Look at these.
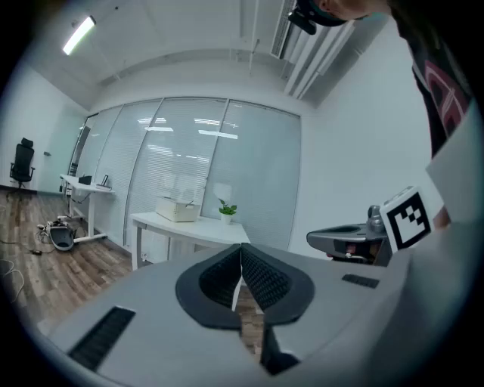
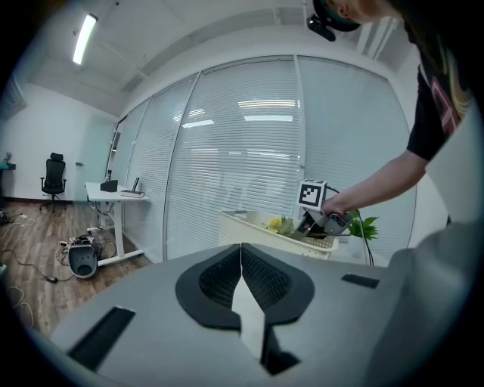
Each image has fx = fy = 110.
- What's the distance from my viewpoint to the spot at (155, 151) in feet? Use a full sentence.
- Looking through the camera, the spot at (155, 151) is about 3.5 feet away.
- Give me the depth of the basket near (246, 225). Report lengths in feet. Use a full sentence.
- From the viewpoint of this photo, the basket near (246, 225) is 0.9 feet away.
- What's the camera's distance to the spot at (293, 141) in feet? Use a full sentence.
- The depth of the spot at (293, 141) is 2.1 feet.
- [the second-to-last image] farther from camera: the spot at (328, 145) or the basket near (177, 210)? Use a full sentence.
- Between the basket near (177, 210) and the spot at (328, 145), the one that lies farther from the camera is the spot at (328, 145).
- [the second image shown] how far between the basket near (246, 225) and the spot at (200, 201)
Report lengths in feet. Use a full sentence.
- Measured point to point, the basket near (246, 225) and the spot at (200, 201) are 2.1 feet apart.
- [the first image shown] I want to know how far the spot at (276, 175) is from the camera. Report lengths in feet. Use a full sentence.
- Seen from the camera, the spot at (276, 175) lies at a depth of 4.3 feet.
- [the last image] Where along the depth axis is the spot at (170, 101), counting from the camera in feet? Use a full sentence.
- The picture puts the spot at (170, 101) at a depth of 3.6 feet.
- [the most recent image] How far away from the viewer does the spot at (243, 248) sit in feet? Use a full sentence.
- The spot at (243, 248) sits 0.3 feet from the camera.
